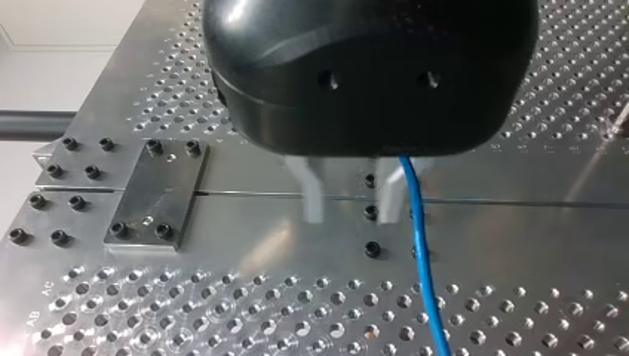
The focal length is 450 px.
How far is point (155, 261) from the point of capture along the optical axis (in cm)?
29.6

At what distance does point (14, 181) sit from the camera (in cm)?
130.3

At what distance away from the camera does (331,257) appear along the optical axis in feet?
0.97

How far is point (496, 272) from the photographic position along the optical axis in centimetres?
28.4

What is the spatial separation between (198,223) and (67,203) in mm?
100

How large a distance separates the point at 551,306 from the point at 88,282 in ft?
0.94

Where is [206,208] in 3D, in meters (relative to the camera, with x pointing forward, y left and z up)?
(0.323, 0.081, -0.012)

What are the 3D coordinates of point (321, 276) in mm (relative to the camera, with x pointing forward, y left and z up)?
(285, -1, -54)

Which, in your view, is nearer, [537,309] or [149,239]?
[537,309]

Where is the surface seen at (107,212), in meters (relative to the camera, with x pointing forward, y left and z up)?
(0.322, 0.151, -0.015)

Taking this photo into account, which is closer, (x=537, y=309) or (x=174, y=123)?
(x=537, y=309)

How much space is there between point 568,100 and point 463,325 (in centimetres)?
23.9

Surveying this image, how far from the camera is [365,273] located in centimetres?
28.6

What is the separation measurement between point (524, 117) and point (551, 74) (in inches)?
2.66

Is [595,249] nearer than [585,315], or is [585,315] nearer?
[585,315]

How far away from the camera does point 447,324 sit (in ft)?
0.87

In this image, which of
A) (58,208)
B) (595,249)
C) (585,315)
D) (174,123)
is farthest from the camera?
(174,123)

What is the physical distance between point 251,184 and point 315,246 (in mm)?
73

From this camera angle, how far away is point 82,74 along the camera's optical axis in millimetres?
1579

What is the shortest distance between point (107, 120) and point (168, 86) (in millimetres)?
62

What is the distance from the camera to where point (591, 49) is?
0.43m

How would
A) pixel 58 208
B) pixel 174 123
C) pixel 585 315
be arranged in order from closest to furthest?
pixel 585 315, pixel 58 208, pixel 174 123

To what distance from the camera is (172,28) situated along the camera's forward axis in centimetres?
47.6
